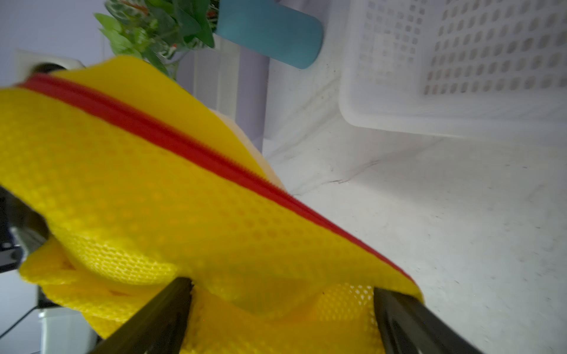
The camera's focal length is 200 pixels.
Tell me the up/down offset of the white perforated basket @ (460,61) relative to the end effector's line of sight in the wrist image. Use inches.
You need 3.7 inches up.
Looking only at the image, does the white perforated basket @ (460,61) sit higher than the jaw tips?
Yes.
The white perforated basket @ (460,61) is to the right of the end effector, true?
Yes.
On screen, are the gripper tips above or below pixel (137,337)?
The gripper tips appear above pixel (137,337) in the picture.
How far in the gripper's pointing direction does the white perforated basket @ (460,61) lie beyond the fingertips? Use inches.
7.7 inches from the fingertips.
